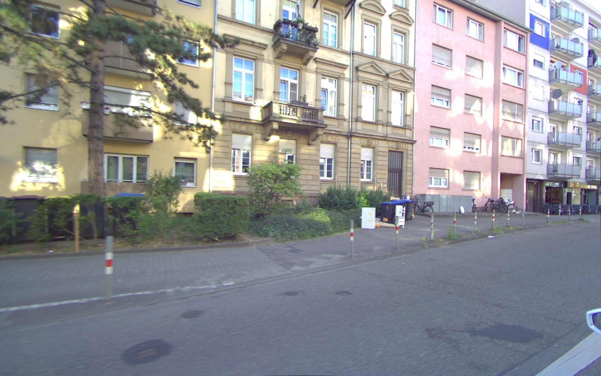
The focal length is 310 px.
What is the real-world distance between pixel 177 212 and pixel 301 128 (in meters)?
7.97

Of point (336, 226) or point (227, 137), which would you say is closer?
point (336, 226)

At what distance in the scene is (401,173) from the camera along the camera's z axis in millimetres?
20892

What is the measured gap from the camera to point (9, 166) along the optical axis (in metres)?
11.7

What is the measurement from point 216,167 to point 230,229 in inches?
301

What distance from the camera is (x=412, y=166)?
21.5 m

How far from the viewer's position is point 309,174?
699 inches

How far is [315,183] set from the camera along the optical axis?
59.0 ft

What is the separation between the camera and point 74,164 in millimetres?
12624

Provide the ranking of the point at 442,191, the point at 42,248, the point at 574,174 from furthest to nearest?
1. the point at 574,174
2. the point at 442,191
3. the point at 42,248

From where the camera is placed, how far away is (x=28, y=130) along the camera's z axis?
1193 centimetres

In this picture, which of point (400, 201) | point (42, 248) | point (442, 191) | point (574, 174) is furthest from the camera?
point (574, 174)

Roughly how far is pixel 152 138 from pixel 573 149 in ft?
128

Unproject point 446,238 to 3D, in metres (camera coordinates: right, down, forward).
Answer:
(4.98, 1.59, 10.64)

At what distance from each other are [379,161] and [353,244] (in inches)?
458

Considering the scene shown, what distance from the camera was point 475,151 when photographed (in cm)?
2465

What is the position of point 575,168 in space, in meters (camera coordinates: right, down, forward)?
(26.30, -2.03, 29.75)

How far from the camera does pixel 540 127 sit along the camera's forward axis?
2876 centimetres

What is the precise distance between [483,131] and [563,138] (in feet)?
34.6

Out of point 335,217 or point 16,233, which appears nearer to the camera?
point 16,233

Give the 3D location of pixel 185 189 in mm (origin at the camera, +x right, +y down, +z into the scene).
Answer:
(-5566, -54, 14620)

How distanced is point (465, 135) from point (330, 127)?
12814 millimetres

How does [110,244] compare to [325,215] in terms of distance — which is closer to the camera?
[110,244]
